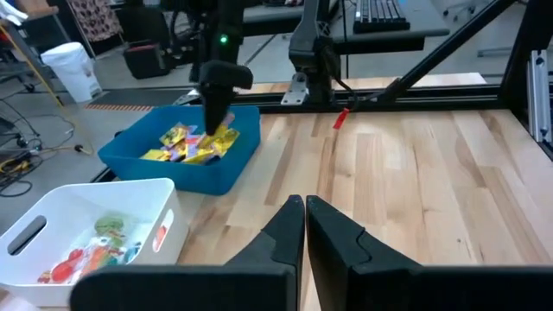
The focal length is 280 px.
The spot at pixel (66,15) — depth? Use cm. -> 384.2 centimeters
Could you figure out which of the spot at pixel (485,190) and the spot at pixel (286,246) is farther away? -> the spot at pixel (485,190)
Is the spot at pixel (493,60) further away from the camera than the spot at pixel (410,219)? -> yes
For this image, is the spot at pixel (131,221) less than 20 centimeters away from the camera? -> no
